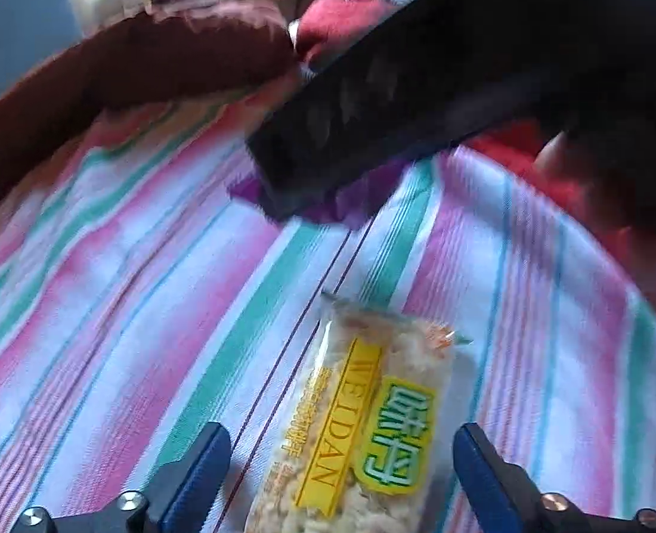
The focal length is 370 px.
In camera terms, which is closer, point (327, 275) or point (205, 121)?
point (327, 275)

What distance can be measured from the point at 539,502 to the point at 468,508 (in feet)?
0.154

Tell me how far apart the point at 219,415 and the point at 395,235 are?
11.9 centimetres

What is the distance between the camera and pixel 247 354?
0.462 feet

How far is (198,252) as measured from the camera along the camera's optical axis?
0.581 feet

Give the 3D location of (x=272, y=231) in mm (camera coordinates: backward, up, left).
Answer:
(-186, 18, 28)

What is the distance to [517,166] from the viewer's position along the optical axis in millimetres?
191

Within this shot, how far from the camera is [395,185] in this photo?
14.9 cm

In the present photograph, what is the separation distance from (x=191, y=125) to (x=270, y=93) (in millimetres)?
74

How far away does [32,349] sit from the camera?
0.445ft

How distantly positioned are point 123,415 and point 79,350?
43 millimetres

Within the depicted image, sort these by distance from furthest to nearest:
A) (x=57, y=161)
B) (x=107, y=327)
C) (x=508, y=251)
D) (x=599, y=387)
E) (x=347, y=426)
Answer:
(x=57, y=161) → (x=508, y=251) → (x=107, y=327) → (x=599, y=387) → (x=347, y=426)

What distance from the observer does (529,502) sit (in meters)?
0.062

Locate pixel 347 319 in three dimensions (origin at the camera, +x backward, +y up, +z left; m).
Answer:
(-0.130, -0.019, -0.007)

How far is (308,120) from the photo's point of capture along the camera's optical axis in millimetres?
66

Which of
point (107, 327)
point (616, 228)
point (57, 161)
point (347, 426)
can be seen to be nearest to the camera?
point (616, 228)

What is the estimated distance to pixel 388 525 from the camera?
82 millimetres

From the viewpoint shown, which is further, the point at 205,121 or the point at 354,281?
the point at 205,121

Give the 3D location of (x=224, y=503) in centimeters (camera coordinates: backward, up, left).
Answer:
(-10.1, -7.8, 3.6)

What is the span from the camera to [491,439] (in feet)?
0.376

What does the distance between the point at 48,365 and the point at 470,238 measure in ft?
0.717

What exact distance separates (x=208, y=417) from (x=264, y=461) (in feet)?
0.090

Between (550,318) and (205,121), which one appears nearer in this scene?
(550,318)
